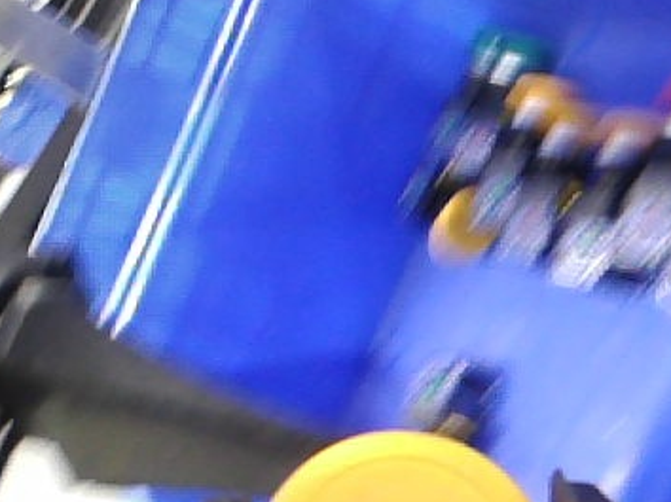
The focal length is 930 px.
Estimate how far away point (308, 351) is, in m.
0.59
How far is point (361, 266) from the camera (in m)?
0.60
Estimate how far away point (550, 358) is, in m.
0.48
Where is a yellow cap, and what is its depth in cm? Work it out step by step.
Location: (453, 241)
Edge pixels: (446, 207), (469, 259)
Span in the image = √((469 − 446)² + (259 − 207)²) = 57 px
Physical span ≈ 3.6 cm
Distance = focal length × physical span ÷ span in the image = 930 × 3.6 ÷ 57 = 58.7 cm
